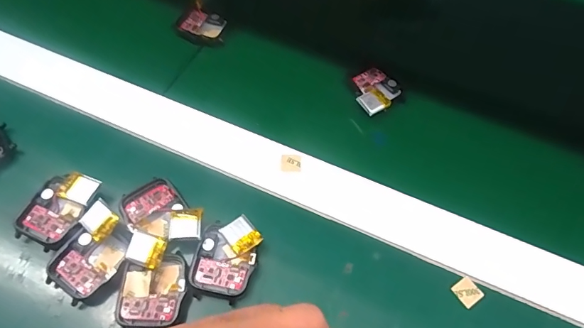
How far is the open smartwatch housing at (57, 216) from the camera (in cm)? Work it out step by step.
Endpoints: (83, 174), (32, 240)
True size ≈ 5.4 cm
Size in pixels = √((83 - 32)² + (240 - 174)²) = 83 px
Focal length ≈ 400 px
Depth = focal length × true size / size in pixels = 400 × 5.4 / 83 = 26.0 cm
